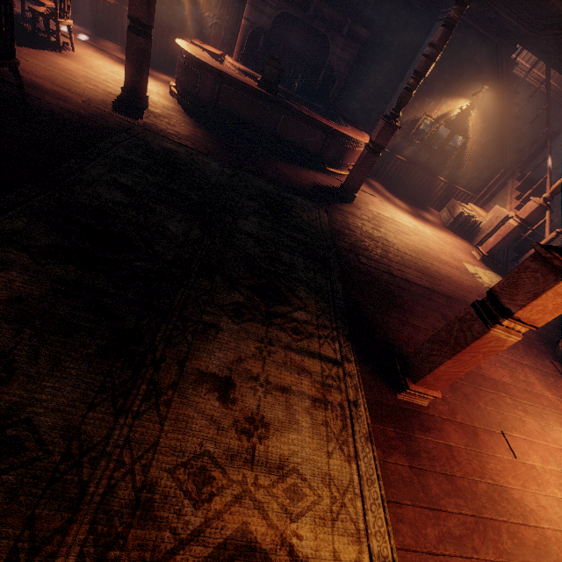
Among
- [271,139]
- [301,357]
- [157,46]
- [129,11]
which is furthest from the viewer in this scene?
[157,46]

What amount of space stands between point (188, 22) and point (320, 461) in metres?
10.1

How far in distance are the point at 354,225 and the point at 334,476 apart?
4.28 metres

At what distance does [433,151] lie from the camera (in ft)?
26.3

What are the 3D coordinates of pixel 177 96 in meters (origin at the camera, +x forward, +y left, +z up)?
(6.24, 2.29, 4.11)

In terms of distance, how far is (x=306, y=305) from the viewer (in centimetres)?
300

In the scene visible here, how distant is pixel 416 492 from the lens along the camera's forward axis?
2066mm

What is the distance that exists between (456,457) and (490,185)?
353 inches

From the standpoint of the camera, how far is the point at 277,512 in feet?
5.32

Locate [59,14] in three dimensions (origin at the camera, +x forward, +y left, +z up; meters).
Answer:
(5.21, 4.11, 4.95)

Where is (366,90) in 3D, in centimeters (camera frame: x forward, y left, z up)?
(822, -250, 556)

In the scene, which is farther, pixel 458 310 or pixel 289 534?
pixel 458 310

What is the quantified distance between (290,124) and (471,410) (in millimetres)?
6180

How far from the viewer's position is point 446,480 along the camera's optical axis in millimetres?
2234

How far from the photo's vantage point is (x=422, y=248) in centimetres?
591

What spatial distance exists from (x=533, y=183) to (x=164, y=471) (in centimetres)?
1117

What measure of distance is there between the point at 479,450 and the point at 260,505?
2204 millimetres

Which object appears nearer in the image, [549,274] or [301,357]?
[549,274]

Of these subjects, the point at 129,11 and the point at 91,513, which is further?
the point at 129,11

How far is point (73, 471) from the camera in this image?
1.39 m

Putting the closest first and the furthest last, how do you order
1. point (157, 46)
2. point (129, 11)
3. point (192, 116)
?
point (129, 11) → point (192, 116) → point (157, 46)

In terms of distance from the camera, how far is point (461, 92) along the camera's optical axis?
23.3 feet

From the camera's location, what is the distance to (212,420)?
1826 mm
